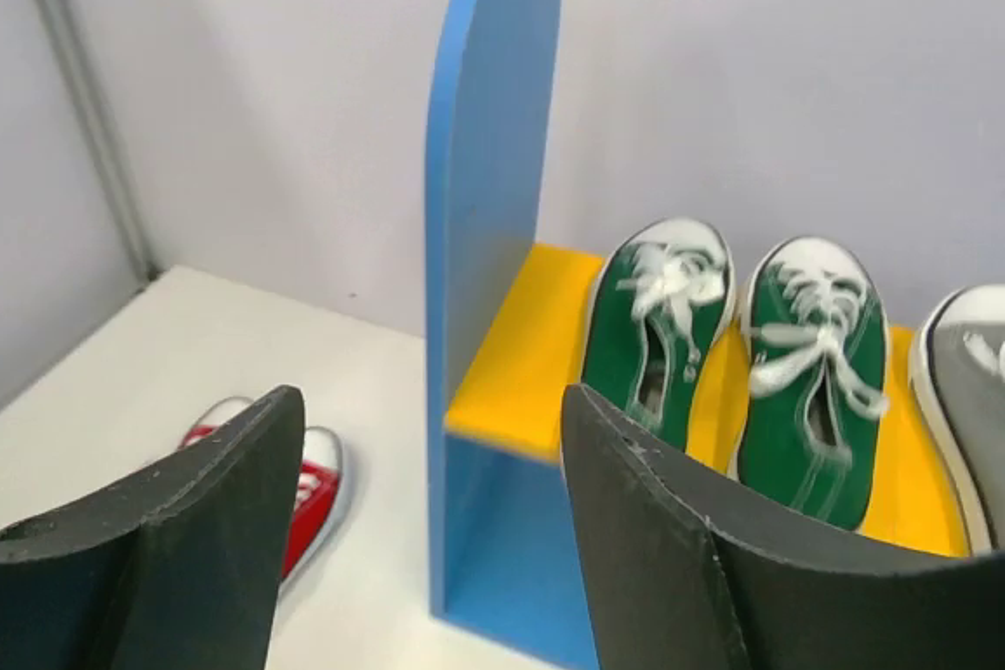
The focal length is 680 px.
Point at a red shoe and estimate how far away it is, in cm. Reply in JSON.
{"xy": [322, 498], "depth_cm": 64.3}
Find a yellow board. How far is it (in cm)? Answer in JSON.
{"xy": [505, 408], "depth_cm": 41.6}
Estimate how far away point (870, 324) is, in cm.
40.1
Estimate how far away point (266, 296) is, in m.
0.922
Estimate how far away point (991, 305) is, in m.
0.420
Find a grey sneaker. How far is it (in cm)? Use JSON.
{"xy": [957, 359], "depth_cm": 40.4}
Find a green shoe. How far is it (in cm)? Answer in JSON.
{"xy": [663, 307], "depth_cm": 37.6}
